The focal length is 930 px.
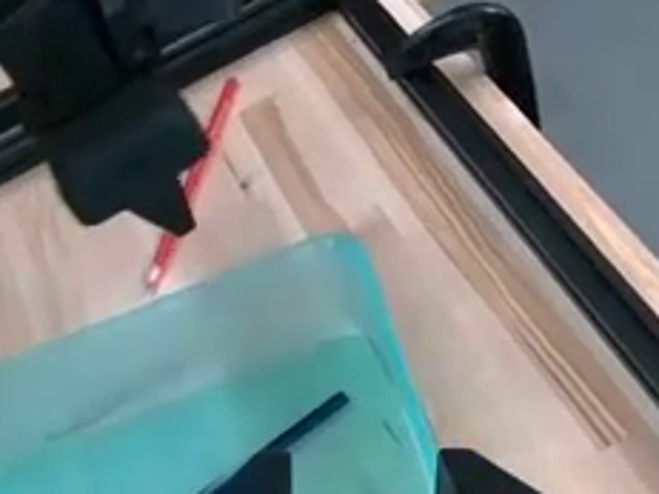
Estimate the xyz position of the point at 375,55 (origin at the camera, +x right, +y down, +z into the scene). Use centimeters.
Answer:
(2.9, -12.3, 61.8)

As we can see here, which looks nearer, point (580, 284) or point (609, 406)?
point (609, 406)

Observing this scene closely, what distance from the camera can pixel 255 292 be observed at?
0.46m

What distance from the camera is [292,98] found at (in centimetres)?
61.5

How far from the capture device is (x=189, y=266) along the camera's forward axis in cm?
54.3

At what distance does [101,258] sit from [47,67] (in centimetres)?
18.3

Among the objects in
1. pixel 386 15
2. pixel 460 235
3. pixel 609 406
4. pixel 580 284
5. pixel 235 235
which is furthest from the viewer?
pixel 386 15

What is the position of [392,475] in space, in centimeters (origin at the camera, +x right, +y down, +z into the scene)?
(2.9, 10.6, 42.4)

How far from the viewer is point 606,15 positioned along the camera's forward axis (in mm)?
1907

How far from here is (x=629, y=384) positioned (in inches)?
16.60

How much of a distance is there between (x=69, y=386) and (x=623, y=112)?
1.45 m

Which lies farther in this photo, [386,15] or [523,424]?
[386,15]

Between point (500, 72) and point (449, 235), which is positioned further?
point (500, 72)

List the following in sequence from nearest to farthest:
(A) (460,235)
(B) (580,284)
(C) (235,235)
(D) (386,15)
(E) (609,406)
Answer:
(E) (609,406), (B) (580,284), (A) (460,235), (C) (235,235), (D) (386,15)

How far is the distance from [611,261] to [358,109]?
0.652 feet

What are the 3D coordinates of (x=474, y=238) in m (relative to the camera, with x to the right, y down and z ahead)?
(0.077, -0.004, 0.500)

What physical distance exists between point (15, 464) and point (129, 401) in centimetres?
7.1

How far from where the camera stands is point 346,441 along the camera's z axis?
44.2 cm

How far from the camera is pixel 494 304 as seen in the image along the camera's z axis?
18.45 inches

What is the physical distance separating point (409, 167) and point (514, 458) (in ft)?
0.65

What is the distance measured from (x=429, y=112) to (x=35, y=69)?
24.0 centimetres

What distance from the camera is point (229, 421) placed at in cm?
46.7

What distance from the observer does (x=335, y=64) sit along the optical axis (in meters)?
0.63
